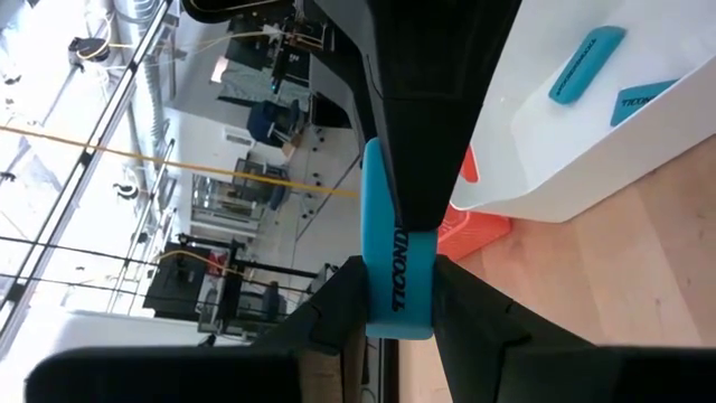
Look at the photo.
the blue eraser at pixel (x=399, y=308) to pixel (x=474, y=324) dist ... 0.1 feet
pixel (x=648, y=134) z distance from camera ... 0.6 feet
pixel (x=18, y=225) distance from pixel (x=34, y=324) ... 2.8 feet
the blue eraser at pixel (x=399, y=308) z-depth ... 0.3 feet
